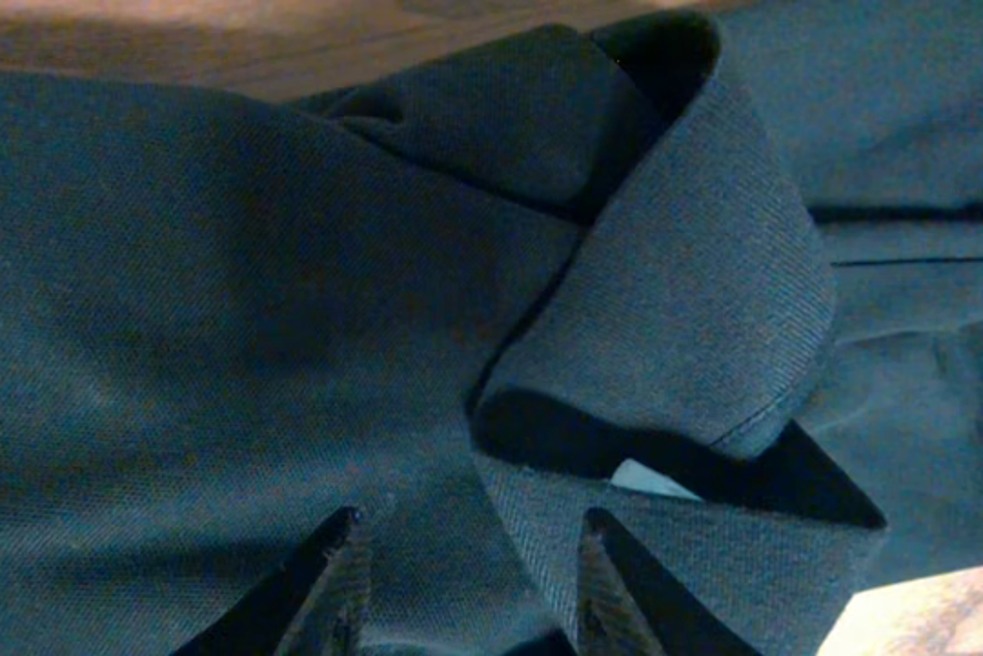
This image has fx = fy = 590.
How much space is there between your fingertips and the dark fabric @ <401, 294>? Answer in a sentence. Answer: The gap is 0.064 meters.
